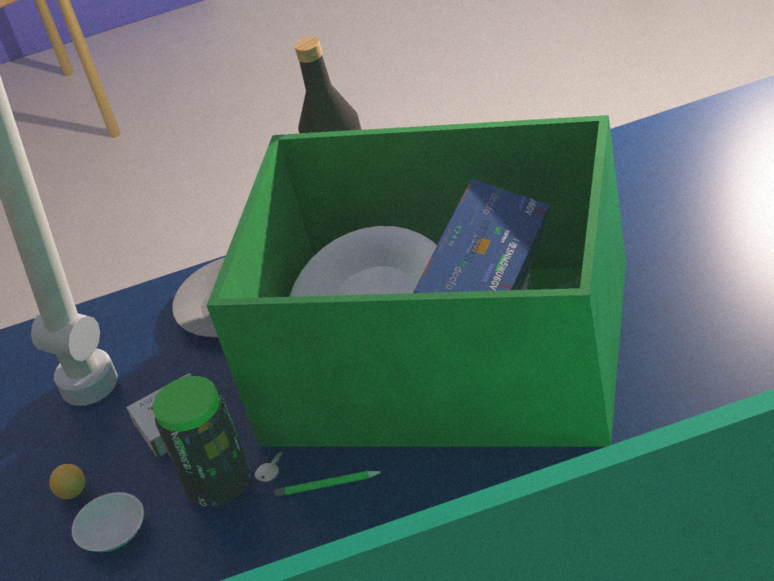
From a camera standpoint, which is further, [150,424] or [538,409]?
[150,424]

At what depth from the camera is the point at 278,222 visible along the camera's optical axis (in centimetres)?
170.8

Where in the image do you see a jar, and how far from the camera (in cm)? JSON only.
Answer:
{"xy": [201, 440], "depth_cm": 152.3}

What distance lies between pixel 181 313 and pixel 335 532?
0.43 meters

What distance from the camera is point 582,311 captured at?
142.3 cm

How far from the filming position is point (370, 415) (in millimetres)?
1582

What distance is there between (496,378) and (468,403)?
5.1cm

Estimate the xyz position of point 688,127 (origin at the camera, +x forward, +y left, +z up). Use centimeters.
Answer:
(194.2, -40.5, 21.9)

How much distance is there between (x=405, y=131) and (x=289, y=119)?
5.979 feet

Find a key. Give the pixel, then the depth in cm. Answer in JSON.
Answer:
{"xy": [268, 470], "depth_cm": 161.5}

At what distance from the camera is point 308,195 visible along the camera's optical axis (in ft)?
5.80

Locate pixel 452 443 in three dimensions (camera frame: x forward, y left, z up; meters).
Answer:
(1.589, -0.072, -0.168)

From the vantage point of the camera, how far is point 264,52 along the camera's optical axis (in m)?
3.72

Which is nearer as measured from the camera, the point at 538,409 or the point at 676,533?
the point at 676,533

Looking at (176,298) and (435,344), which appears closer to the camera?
(435,344)

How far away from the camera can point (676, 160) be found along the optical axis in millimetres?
1893

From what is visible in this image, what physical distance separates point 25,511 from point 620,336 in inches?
28.02

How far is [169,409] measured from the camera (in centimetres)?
152.3

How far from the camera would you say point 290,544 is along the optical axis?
1.53 metres
